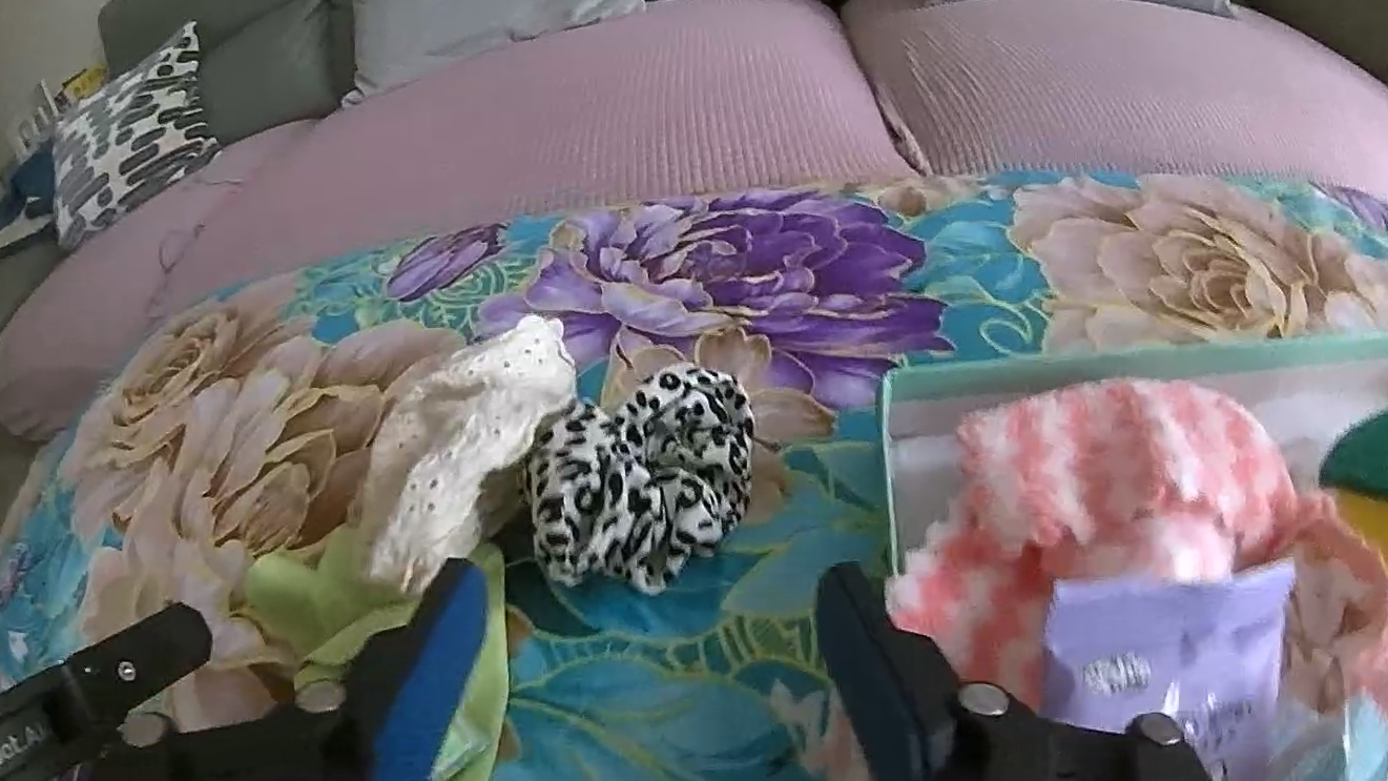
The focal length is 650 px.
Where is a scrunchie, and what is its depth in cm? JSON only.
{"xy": [641, 477], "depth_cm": 17.1}
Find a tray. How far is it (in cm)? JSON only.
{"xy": [1158, 353], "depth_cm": 15.7}
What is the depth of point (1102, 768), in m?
0.060
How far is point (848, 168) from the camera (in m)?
0.363
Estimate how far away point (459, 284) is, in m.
0.333
